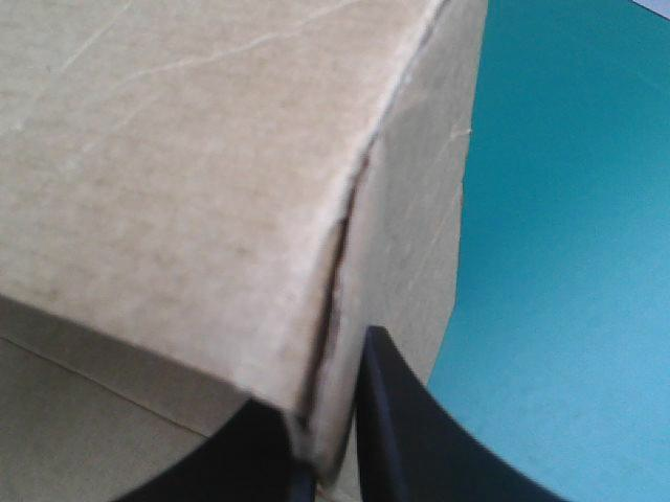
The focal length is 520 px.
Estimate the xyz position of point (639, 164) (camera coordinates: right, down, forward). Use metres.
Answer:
(0.180, -0.037, 0.308)

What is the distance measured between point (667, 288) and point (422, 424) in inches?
9.77

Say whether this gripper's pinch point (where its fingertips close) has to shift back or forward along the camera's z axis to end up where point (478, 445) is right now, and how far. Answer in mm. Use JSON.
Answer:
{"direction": "back", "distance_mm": 48}

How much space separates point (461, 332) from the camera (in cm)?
27.2

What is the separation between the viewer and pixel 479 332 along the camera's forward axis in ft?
0.889

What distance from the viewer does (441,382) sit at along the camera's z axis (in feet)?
0.855

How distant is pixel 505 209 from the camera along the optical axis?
30.5 cm

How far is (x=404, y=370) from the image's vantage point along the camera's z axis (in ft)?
0.315

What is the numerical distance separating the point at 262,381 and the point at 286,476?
1.8 centimetres

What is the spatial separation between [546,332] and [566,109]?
0.153 metres

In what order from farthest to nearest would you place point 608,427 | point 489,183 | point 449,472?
point 489,183, point 608,427, point 449,472

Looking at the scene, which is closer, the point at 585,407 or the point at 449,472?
the point at 449,472

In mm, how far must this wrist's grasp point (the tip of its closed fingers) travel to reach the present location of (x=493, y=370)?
164

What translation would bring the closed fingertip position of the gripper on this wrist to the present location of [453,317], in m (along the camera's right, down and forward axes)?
(0.062, 0.016, 0.154)

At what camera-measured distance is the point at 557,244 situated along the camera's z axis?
0.290 metres

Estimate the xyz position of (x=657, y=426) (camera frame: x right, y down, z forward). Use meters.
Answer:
(0.148, 0.091, 0.238)

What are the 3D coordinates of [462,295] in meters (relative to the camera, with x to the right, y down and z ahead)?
(0.070, 0.037, 0.282)

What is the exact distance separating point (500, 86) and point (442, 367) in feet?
0.653

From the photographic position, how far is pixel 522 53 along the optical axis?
0.366 meters

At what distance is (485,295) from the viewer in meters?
0.281

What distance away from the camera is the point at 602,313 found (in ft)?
0.879

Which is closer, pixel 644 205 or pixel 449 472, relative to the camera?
pixel 449 472

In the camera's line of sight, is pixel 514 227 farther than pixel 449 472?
Yes

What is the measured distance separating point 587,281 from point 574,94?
0.440 feet

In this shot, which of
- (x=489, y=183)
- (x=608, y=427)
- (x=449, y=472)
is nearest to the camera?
(x=449, y=472)

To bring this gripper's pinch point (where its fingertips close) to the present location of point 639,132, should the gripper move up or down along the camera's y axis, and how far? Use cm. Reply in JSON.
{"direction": "up", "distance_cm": 9.0}

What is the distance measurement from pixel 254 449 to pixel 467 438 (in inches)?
1.20
